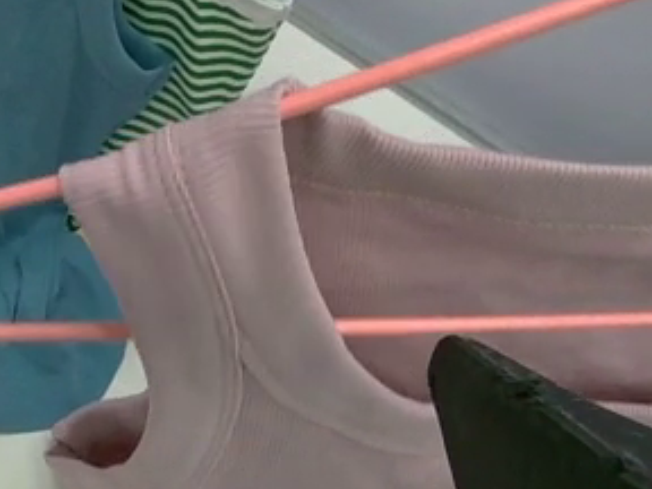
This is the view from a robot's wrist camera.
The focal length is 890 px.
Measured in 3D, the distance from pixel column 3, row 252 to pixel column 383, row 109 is 38.9 cm.
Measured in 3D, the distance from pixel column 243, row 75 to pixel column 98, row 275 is 18.3 cm.
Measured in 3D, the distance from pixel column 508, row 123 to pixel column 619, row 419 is 79.5 cm.
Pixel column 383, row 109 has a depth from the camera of 82.7 cm.
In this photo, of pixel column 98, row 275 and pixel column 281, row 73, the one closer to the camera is pixel column 98, row 275.
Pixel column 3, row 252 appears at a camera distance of 57.7 cm.
